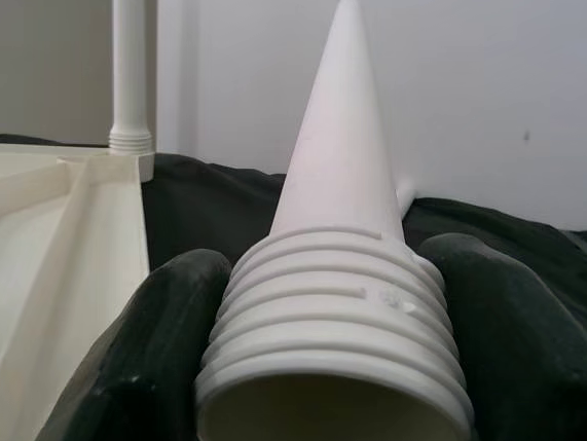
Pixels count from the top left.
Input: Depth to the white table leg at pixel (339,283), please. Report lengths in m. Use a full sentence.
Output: The depth of the white table leg at pixel (339,283) is 0.064 m.
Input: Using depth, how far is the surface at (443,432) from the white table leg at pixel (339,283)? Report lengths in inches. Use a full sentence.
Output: The surface at (443,432) and the white table leg at pixel (339,283) are 1.2 in apart.
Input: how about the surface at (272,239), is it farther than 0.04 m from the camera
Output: yes
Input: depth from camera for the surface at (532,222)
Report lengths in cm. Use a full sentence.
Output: The camera is separated from the surface at (532,222) by 46.2 cm.
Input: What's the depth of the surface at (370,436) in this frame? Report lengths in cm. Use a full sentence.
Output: The surface at (370,436) lies at roughly 7.5 cm from the camera.
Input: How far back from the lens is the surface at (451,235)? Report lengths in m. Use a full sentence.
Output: From the viewpoint of this photo, the surface at (451,235) is 0.087 m away.
